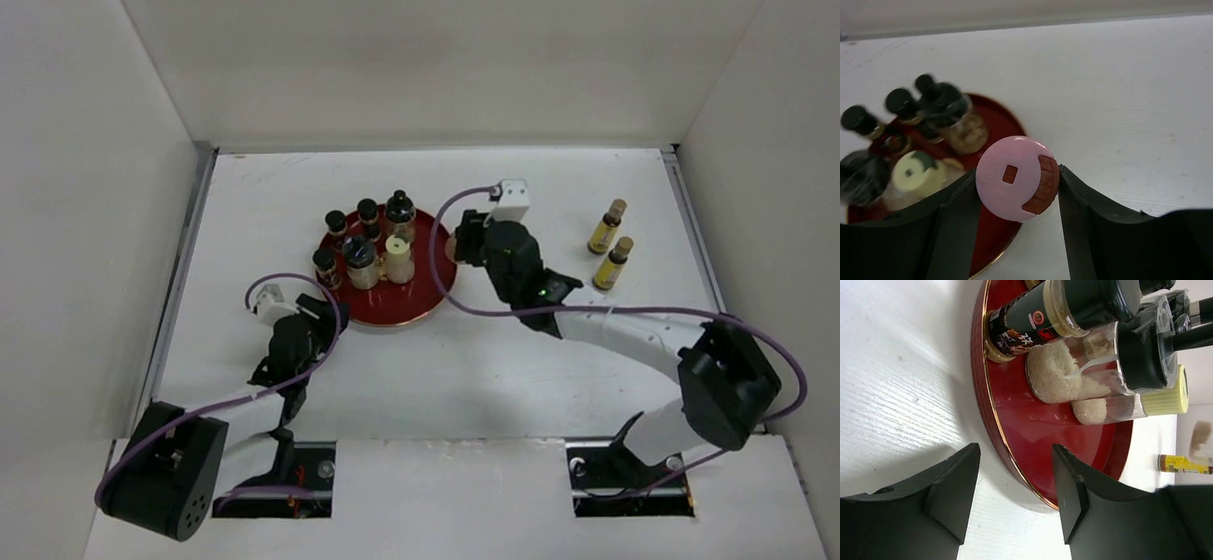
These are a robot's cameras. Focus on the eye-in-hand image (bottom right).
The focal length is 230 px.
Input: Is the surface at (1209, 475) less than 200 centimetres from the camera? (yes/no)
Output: Yes.
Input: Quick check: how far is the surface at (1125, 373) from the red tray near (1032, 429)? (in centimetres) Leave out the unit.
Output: 9.5
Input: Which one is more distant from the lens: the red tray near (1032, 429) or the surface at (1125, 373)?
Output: red tray near (1032, 429)
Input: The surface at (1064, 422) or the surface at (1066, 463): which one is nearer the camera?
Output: surface at (1066, 463)
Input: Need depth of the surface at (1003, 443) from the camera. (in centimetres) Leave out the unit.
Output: 16.0
